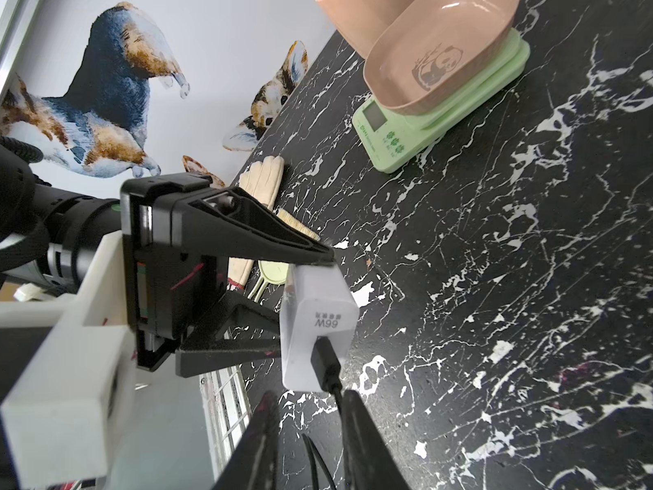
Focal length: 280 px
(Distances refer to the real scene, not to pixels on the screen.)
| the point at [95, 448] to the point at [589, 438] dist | 272 millimetres. |
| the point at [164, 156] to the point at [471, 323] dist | 689 millimetres. |
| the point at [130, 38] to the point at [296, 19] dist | 337 millimetres. |
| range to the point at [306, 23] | 622 millimetres. |
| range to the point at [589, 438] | 190 millimetres. |
